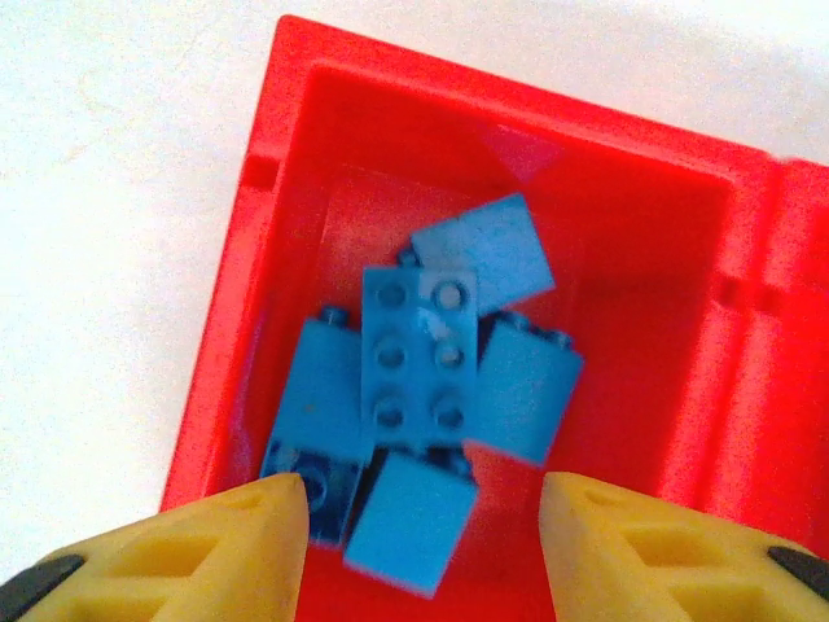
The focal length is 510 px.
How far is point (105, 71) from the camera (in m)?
0.18
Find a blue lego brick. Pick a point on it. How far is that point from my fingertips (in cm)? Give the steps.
Where the fingertips would meet: at (423, 499), depth ≈ 9.4 cm
Blue lego brick: at (494, 240), depth ≈ 15.7 cm
Ahead = object depth - fingertip depth = 15.7 - 9.4 = 6.3 cm
Right of the fingertips ≈ 2.3 cm
Down from the fingertips ≈ -5.6 cm
Straight-line distance = √(ahead² + right² + down²) = √(6.3² + 2.3² + (-5.6)²) = 8.7 cm
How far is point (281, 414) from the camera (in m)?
0.15
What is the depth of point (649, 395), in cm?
13.1
